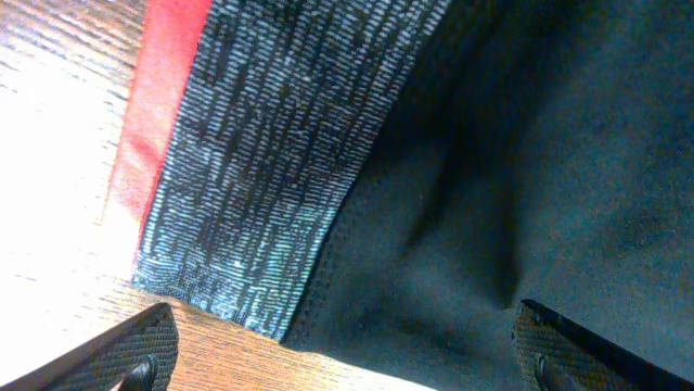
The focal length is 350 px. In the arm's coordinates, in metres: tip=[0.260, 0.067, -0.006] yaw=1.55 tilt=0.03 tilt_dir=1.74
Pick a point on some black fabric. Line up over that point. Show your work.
Black fabric: pixel (518, 201)
Spot straight below the gripper: (345, 319)
Error right in the picture ≈ 0.043 m
Error up in the picture ≈ 0.034 m
Picture right, in the arm's axes = (cos(yaw), sin(yaw)) = (cos(1.55), sin(1.55)) = (0.021, 1.000)
Picture up, in the arm's axes = (-sin(yaw), cos(yaw)) = (-1.000, 0.021)
Move = error right × picture right + error up × picture up = 0.043 × (0.021, 1.000) + 0.034 × (-1.000, 0.021) = (-0.033, 0.044) m
Target = tip + move = (0.260, 0.067) + (-0.033, 0.044) = (0.227, 0.111) m
Distance to move = √((-0.033)² + 0.044²) = 0.055 m
Lined up to begin with (within 0.02 m)? 0.055 ≥ 0.02, so no
